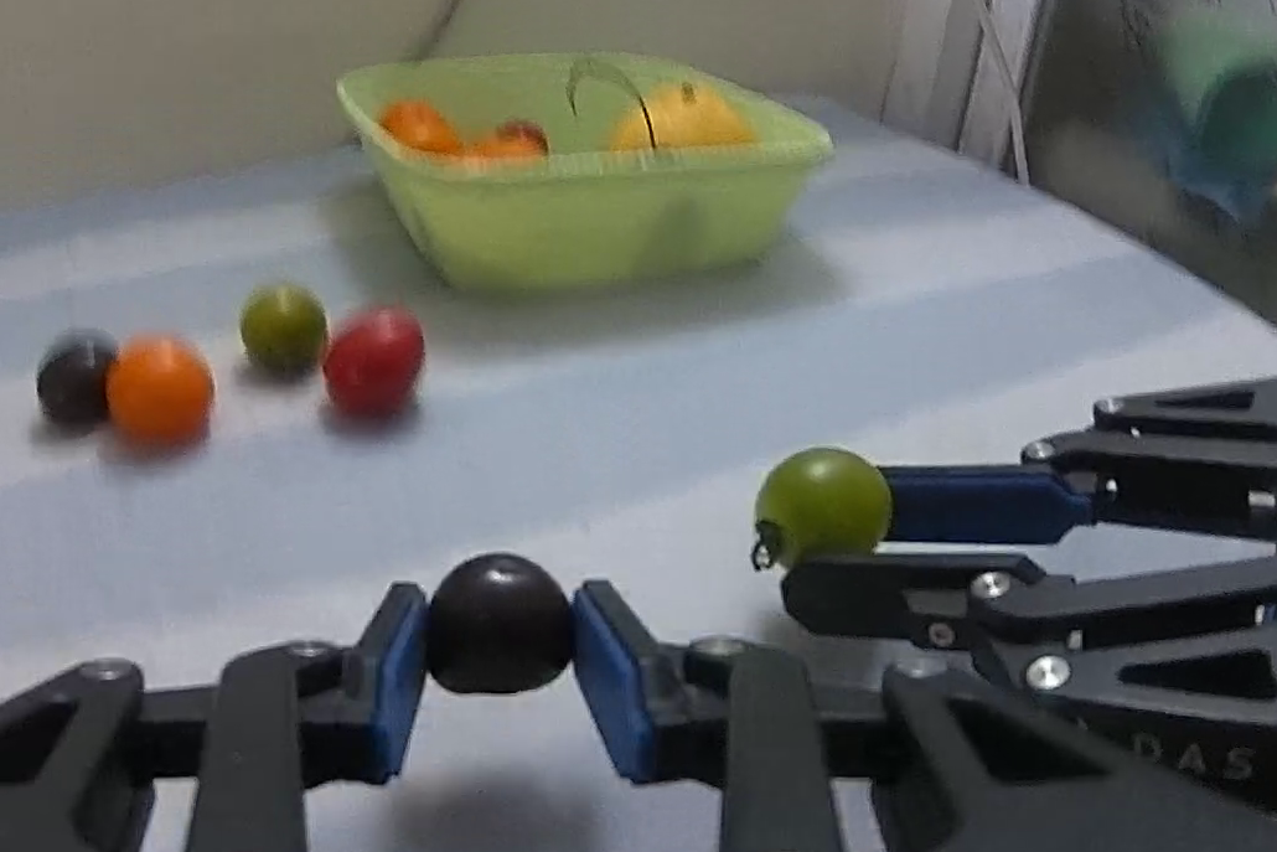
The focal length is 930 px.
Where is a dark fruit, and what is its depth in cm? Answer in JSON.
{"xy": [501, 621], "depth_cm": 13.6}
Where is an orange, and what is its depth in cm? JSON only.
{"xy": [156, 386], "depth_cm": 23.1}
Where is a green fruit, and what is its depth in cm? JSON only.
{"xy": [825, 499], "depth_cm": 17.2}
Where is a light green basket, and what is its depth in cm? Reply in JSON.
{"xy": [577, 218], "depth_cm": 29.9}
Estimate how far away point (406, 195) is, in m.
0.31
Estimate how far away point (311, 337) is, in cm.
27.0
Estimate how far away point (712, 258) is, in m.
0.34
